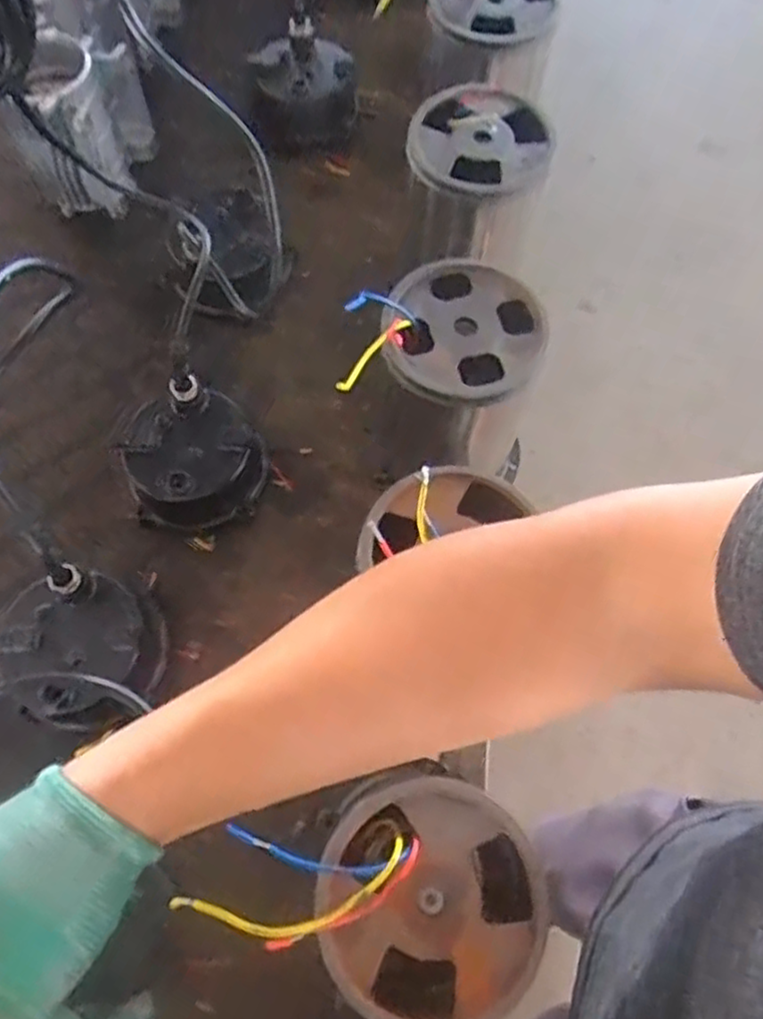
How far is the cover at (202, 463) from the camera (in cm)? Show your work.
Edges: (138, 518), (243, 413)
Physical span ≈ 13.2 cm
Apparent span = √((243 − 138)² + (518 − 413)²) = 148 px
Focal length ≈ 700 px
Distance = focal length × physical span / apparent span = 700 × 13.2 / 148 = 62.4 cm
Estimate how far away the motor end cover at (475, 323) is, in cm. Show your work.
Edges: (382, 350), (544, 350)
Physical span ≈ 11.6 cm
Apparent span = 544 − 382 = 162 px
Distance = focal length × physical span / apparent span = 700 × 11.6 / 162 = 50.1 cm
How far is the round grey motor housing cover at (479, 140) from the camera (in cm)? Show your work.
Edges: (405, 141), (553, 140)
Physical span ≈ 12.0 cm
Apparent span = √((553 − 405)² + (141 − 140)²) = 148 px
Distance = focal length × physical span / apparent span = 700 × 12.0 / 148 = 56.8 cm
